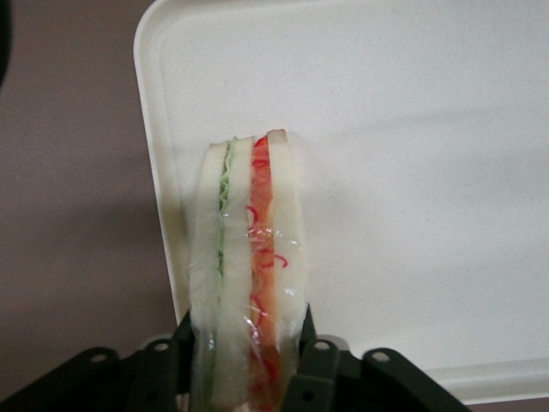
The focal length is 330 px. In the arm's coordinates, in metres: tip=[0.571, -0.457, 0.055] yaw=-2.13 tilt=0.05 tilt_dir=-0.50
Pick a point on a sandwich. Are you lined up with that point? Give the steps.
Sandwich: at (250, 275)
Where the gripper would land: (252, 317)
Error right in the picture ≈ 0.001 m
Error up in the picture ≈ 0.030 m
Picture right, in the arm's axes = (cos(yaw), sin(yaw)) = (cos(-2.13), sin(-2.13)) = (-0.531, -0.848)
Picture up, in the arm's axes = (-sin(yaw), cos(yaw)) = (0.848, -0.531)
Move = error right · picture right + error up · picture up = 0.001 · (-0.531, -0.848) + 0.030 · (0.848, -0.531) = (0.025, -0.017) m
New position = tip + move = (0.571, -0.457) + (0.025, -0.017) = (0.596, -0.474) m
Distance to move = √(0.025² + (-0.017)²) = 0.030 m
Lined up (within 0.02 m)? 0.030 ≥ 0.02, so no
